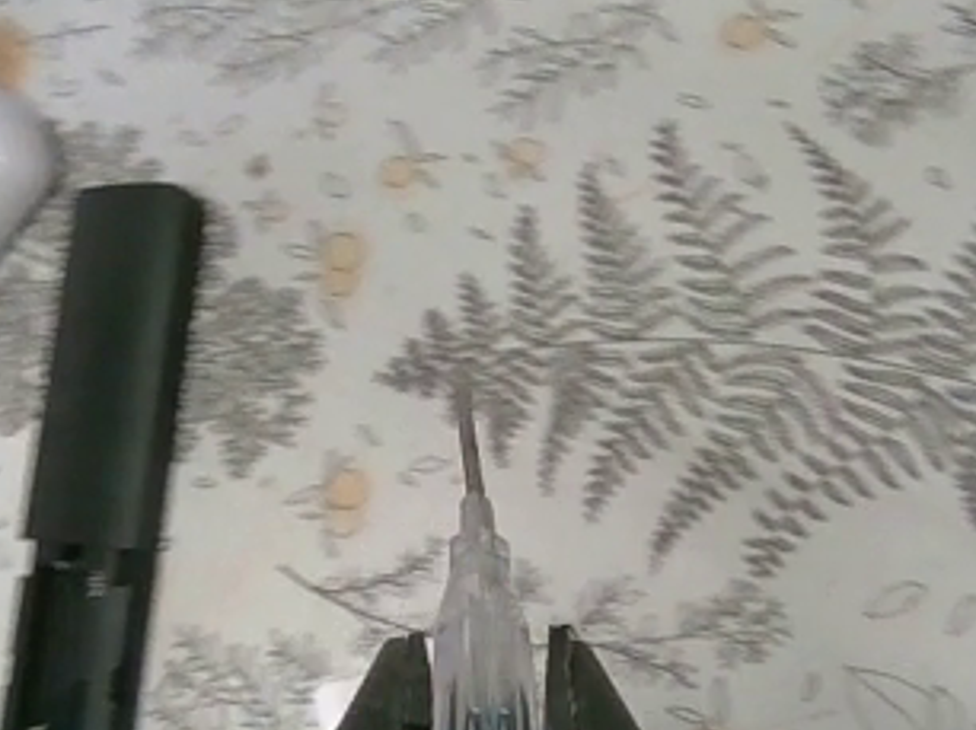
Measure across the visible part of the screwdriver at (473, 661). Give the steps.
Actual size ≈ 1.2 cm
Edges: (432, 661), (531, 661)
Size in pixels = 531 − 432 = 99 px
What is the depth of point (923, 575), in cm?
25.1
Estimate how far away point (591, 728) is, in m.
0.114
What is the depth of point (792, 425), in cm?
26.4
